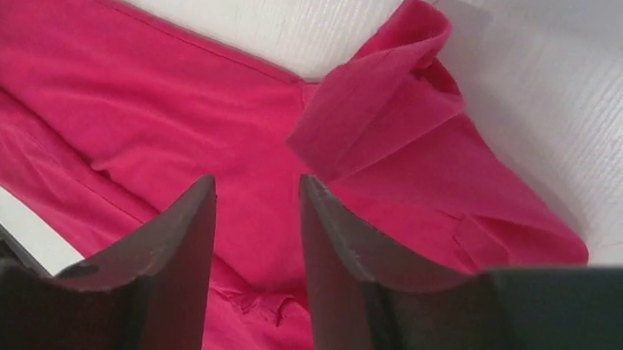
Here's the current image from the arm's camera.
TCP approach offset of the magenta cloth @ [111, 106] (inches): 7.1
left or right from the fingertips to the magenta cloth @ [111, 106]: left
